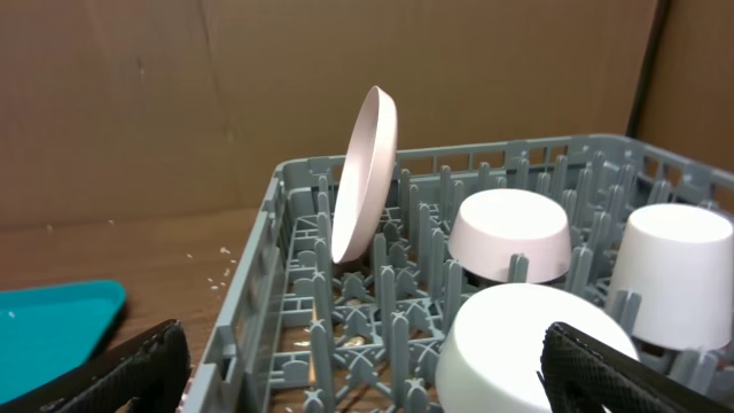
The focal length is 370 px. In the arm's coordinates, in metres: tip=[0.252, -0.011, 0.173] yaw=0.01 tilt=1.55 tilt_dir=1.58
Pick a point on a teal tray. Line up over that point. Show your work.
Teal tray: pixel (57, 319)
Where the gripper would land: below the picture
Gap right in the picture ≈ -0.338 m
Gap up in the picture ≈ 0.225 m
Picture right, in the arm's axes = (cos(yaw), sin(yaw)) = (cos(0.01), sin(0.01)) = (1.000, 0.010)
Picture up, in the arm's axes = (-sin(yaw), cos(yaw)) = (-0.010, 1.000)
Move = gap right × picture right + gap up × picture up = -0.338 × (1.000, 0.010) + 0.225 × (-0.010, 1.000) = (-0.340, 0.222) m
New position = tip + move = (0.252, -0.011) + (-0.340, 0.222) = (-0.088, 0.211) m
Distance to move = √((-0.340)² + 0.222²) = 0.406 m
Lined up before moving (within 0.02 m)? 0.406 ≥ 0.02, so no
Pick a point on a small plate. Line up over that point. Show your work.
Small plate: pixel (373, 156)
Where the gripper would land: below the picture
Gap right in the picture ≈ 0.005 m
Gap up in the picture ≈ 0.216 m
Picture right, in the arm's axes = (cos(yaw), sin(yaw)) = (cos(0.01), sin(0.01)) = (1.000, 0.010)
Picture up, in the arm's axes = (-sin(yaw), cos(yaw)) = (-0.010, 1.000)
Move = gap right × picture right + gap up × picture up = 0.005 × (1.000, 0.010) + 0.216 × (-0.010, 1.000) = (0.003, 0.216) m
New position = tip + move = (0.252, -0.011) + (0.003, 0.216) = (0.255, 0.205) m
Distance to move = √(0.003² + 0.216²) = 0.216 m
Lined up before moving (within 0.02 m)? 0.216 ≥ 0.02, so no
